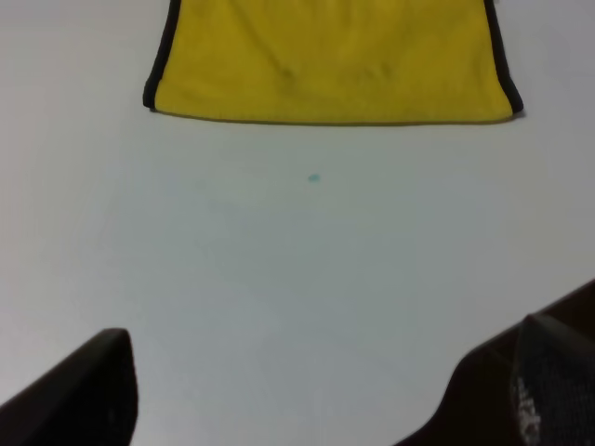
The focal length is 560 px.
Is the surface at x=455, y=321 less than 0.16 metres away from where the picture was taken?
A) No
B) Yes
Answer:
A
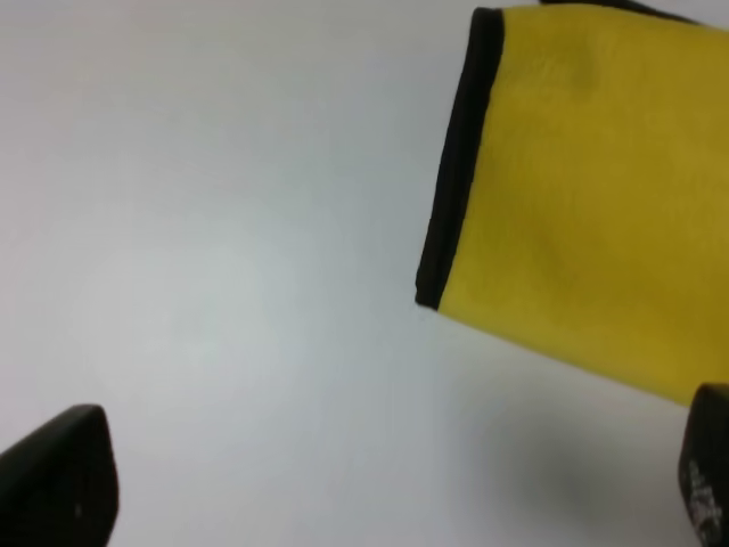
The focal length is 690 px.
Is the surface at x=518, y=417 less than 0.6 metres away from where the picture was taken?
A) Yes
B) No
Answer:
A
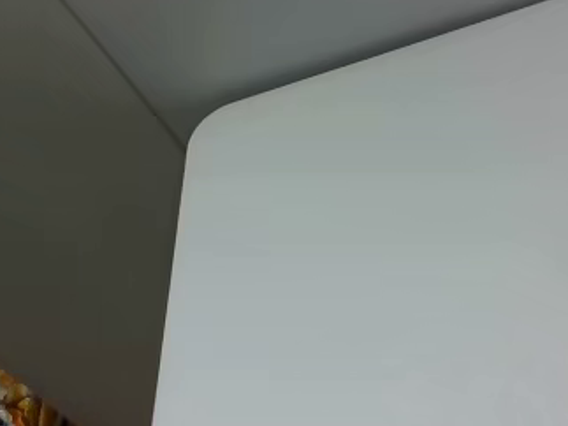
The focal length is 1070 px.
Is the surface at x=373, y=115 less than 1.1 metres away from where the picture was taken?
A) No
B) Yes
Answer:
B
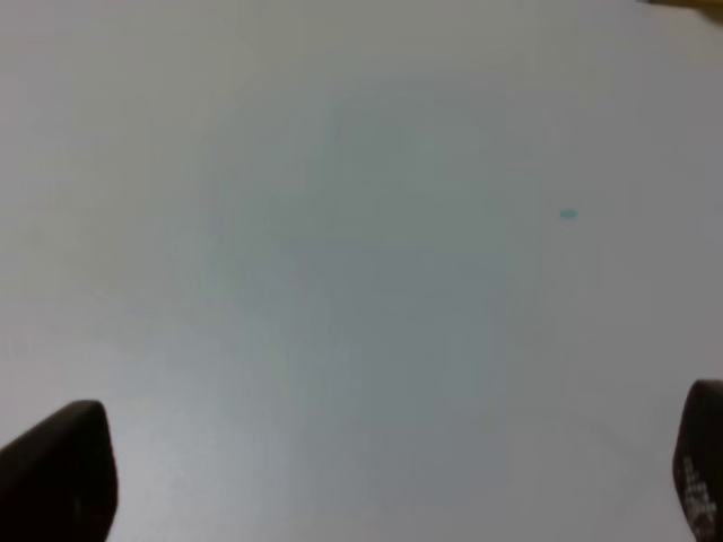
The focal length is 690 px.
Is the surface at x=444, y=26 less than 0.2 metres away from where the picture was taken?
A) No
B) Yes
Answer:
A
